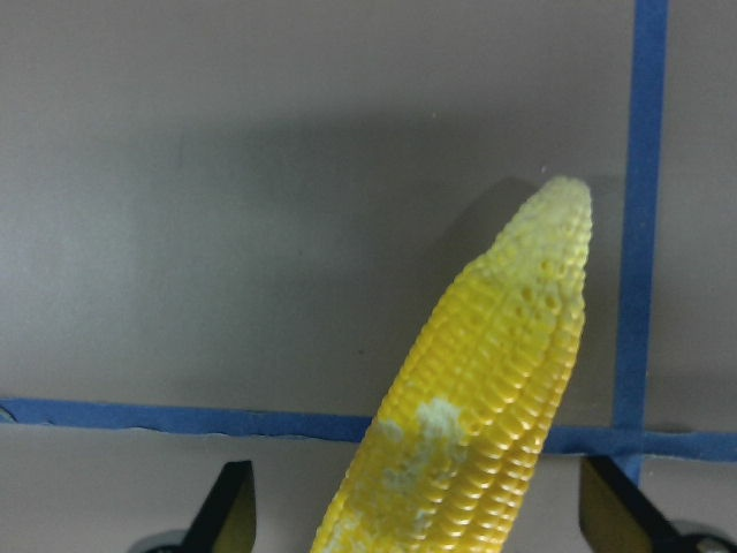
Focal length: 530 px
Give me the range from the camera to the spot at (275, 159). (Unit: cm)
18.2 centimeters.
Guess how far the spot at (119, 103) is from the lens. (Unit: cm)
18.6 centimeters.
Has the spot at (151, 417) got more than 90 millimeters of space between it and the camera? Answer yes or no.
Yes.
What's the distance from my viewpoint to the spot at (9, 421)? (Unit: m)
0.204 meters.
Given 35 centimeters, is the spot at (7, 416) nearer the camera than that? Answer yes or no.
Yes.
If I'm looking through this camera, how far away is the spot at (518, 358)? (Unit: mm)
138 millimeters.
